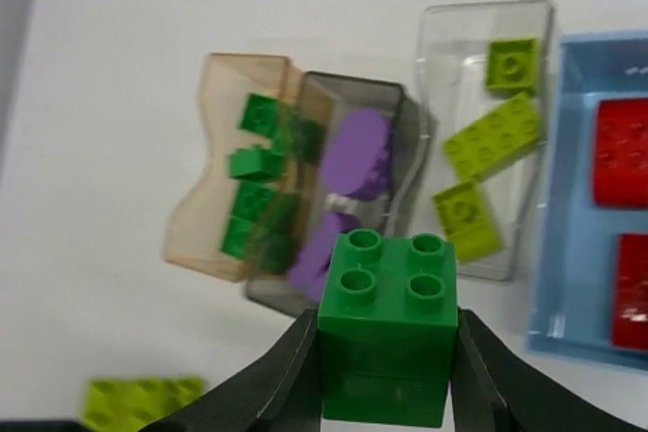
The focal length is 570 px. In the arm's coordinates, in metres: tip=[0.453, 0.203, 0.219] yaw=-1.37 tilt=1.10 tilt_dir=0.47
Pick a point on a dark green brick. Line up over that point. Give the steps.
Dark green brick: at (388, 285)
Going straight down, the gripper lands at: (387, 323)
Error right in the picture ≈ 0.007 m
Error up in the picture ≈ 0.009 m
Picture right, in the arm's axes = (cos(yaw), sin(yaw)) = (cos(-1.37), sin(-1.37)) = (0.199, -0.980)
Picture up, in the arm's axes = (-sin(yaw), cos(yaw)) = (0.980, 0.199)
Move = error right × picture right + error up × picture up = 0.007 × (0.199, -0.980) + 0.009 × (0.980, 0.199) = (0.010, -0.005) m
Target = tip + move = (0.453, 0.203) + (0.010, -0.005) = (0.463, 0.198) m
Length of the move = √(0.010² + (-0.005)²) = 0.011 m
Already lined up (within 0.02 m)? 0.011 < 0.02, so yes
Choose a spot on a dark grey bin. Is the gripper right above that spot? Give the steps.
Dark grey bin: at (346, 92)
Going straight down, the gripper lands at: (387, 323)
Error right in the picture ≈ -0.121 m
Error up in the picture ≈ 0.162 m
Picture right, in the arm's axes = (cos(yaw), sin(yaw)) = (cos(-1.37), sin(-1.37)) = (0.199, -0.980)
Picture up, in the arm's axes = (-sin(yaw), cos(yaw)) = (0.980, 0.199)
Move = error right × picture right + error up × picture up = -0.121 × (0.199, -0.980) + 0.162 × (0.980, 0.199) = (0.135, 0.151) m
Target = tip + move = (0.453, 0.203) + (0.135, 0.151) = (0.588, 0.354) m
Length of the move = √(0.135² + 0.151²) = 0.203 m
Lined up (within 0.02 m)? 0.203 ≥ 0.02, so no
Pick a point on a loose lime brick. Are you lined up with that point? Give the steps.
Loose lime brick: at (142, 404)
Going straight down, the gripper lands at: (387, 323)
Error right in the picture ≈ -0.126 m
Error up in the picture ≈ -0.029 m
Picture right, in the arm's axes = (cos(yaw), sin(yaw)) = (cos(-1.37), sin(-1.37)) = (0.199, -0.980)
Picture up, in the arm's axes = (-sin(yaw), cos(yaw)) = (0.980, 0.199)
Move = error right × picture right + error up × picture up = -0.126 × (0.199, -0.980) + (-0.029) × (0.980, 0.199) = (-0.053, 0.118) m
Target = tip + move = (0.453, 0.203) + (-0.053, 0.118) = (0.400, 0.321) m
Length of the move = √((-0.053)² + 0.118²) = 0.129 m
Lined up (within 0.02 m)? 0.129 ≥ 0.02, so no
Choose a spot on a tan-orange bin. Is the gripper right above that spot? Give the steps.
Tan-orange bin: at (218, 122)
Going straight down, the gripper lands at: (387, 323)
Error right in the picture ≈ -0.240 m
Error up in the picture ≈ 0.164 m
Picture right, in the arm's axes = (cos(yaw), sin(yaw)) = (cos(-1.37), sin(-1.37)) = (0.199, -0.980)
Picture up, in the arm's axes = (-sin(yaw), cos(yaw)) = (0.980, 0.199)
Move = error right × picture right + error up × picture up = -0.240 × (0.199, -0.980) + 0.164 × (0.980, 0.199) = (0.113, 0.268) m
Target = tip + move = (0.453, 0.203) + (0.113, 0.268) = (0.566, 0.471) m
Length of the move = √(0.113² + 0.268²) = 0.291 m
Lined up (within 0.02 m)? 0.291 ≥ 0.02, so no
